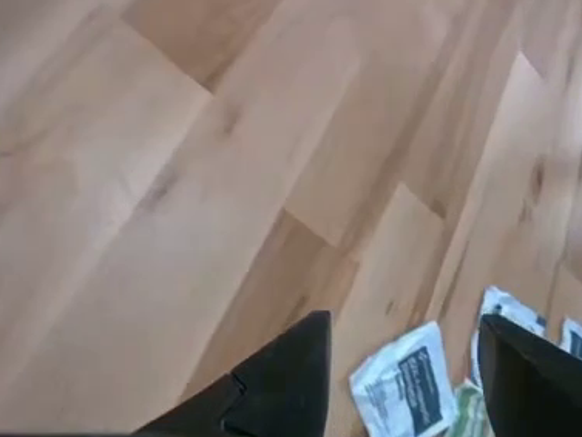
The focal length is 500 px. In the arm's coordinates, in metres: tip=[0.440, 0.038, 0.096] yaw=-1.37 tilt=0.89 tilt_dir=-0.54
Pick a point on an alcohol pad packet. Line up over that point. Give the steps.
Alcohol pad packet: pixel (399, 383)
Going straight down, the gripper lands at: (233, 363)
Error right in the picture ≈ 0.078 m
Error up in the picture ≈ -0.006 m
Picture right, in the arm's axes = (cos(yaw), sin(yaw)) = (cos(-1.37), sin(-1.37)) = (0.199, -0.980)
Picture up, in the arm's axes = (-sin(yaw), cos(yaw)) = (0.980, 0.199)
Move = error right × picture right + error up × picture up = 0.078 × (0.199, -0.980) + (-0.006) × (0.980, 0.199) = (0.010, -0.078) m
Goal = tip + move = (0.440, 0.038) + (0.010, -0.078) = (0.450, -0.040) m
Length of the move = √(0.010² + (-0.078)²) = 0.079 m
Lined up already (within 0.02 m)? 0.079 ≥ 0.02, so no
